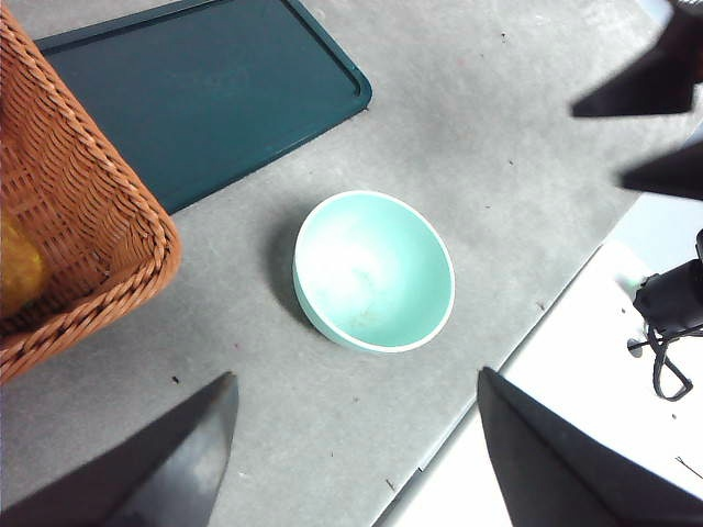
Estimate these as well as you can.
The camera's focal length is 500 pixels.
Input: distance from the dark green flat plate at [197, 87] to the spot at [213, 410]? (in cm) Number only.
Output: 36.4
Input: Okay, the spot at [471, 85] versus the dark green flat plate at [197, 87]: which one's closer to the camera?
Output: dark green flat plate at [197, 87]
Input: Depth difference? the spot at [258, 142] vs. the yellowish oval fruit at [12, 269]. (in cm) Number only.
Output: 14.6
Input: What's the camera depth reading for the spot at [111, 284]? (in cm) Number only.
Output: 28.1
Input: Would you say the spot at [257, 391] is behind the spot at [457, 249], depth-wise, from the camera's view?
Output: No
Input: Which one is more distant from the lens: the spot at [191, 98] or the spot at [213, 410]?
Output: spot at [191, 98]
